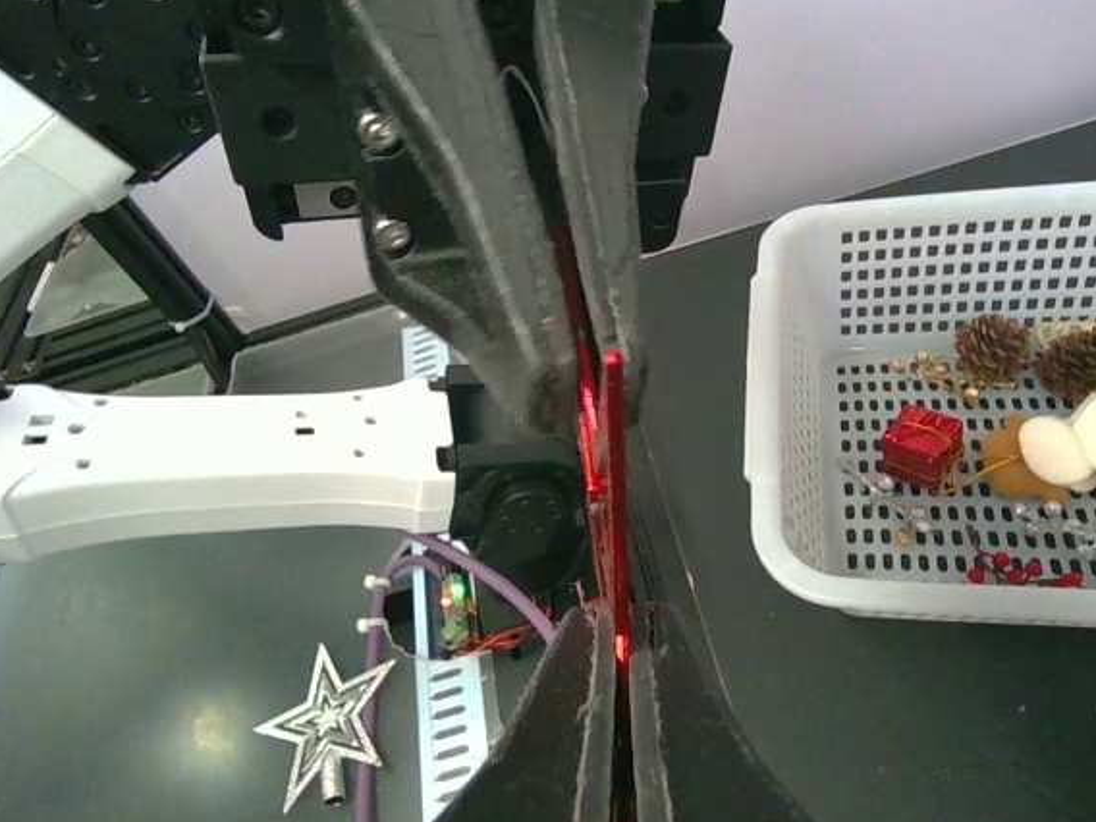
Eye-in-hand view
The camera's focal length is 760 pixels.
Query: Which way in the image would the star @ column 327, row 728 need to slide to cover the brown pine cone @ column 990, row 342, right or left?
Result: Right
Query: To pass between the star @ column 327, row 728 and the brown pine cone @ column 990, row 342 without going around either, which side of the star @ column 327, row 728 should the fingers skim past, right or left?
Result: Right
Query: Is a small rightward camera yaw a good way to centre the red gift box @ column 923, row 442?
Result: Yes
